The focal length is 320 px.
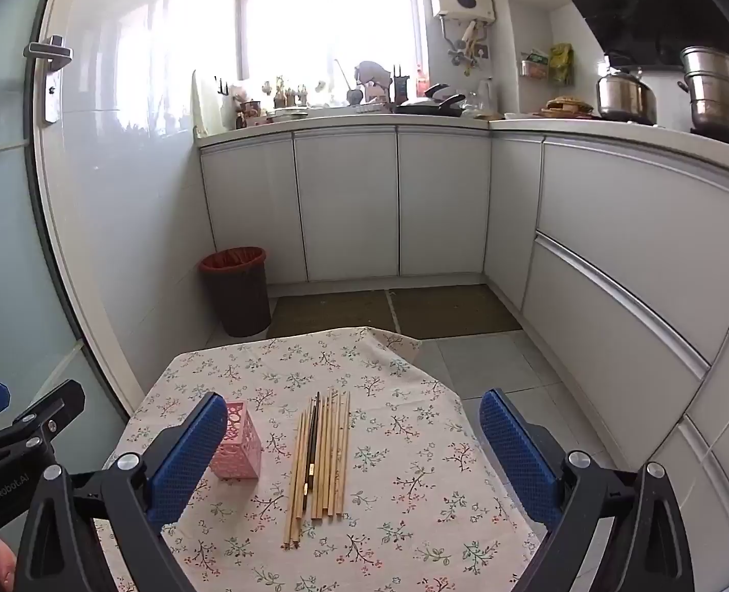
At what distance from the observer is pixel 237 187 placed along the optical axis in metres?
1.157

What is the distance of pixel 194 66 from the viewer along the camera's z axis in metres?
0.904

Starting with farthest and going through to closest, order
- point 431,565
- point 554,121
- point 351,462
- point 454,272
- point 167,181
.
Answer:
point 454,272
point 167,181
point 554,121
point 351,462
point 431,565

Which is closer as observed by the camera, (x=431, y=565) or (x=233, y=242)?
(x=431, y=565)

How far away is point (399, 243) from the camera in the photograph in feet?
4.345

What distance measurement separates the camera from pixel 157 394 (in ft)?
1.730

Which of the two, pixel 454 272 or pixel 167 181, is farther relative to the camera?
pixel 454 272

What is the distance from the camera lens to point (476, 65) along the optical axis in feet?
4.524

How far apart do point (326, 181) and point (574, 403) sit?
117.9 centimetres

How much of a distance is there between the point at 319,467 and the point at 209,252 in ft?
3.550

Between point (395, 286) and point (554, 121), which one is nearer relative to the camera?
point (554, 121)

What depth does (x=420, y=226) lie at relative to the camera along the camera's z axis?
50.88 inches

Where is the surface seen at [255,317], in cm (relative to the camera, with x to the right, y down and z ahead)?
(-42.0, 8.0, 116.7)

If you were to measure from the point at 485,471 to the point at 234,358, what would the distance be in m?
0.534

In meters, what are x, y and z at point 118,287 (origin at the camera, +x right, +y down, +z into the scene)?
(-0.620, -0.029, 0.622)

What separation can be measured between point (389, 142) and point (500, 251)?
62.2 centimetres

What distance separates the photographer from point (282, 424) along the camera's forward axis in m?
0.482

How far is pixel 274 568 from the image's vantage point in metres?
0.260

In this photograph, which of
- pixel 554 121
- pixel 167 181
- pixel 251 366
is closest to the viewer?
pixel 251 366

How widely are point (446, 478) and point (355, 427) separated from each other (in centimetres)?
16.9

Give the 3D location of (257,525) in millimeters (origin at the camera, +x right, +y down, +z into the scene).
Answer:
(-139, 299, 315)

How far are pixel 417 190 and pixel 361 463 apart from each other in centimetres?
107.2

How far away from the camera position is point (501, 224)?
117.8 centimetres
